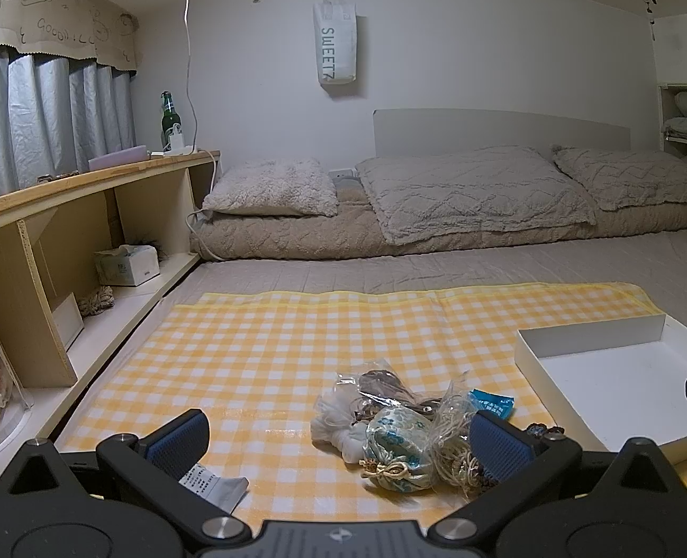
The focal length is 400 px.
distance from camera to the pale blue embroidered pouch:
13.5 inches
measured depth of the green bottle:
48.5 inches
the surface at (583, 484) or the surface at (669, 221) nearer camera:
the surface at (583, 484)
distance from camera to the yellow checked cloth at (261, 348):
24.4 inches
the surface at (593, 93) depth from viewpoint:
51.3 inches
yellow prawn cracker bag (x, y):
not in view
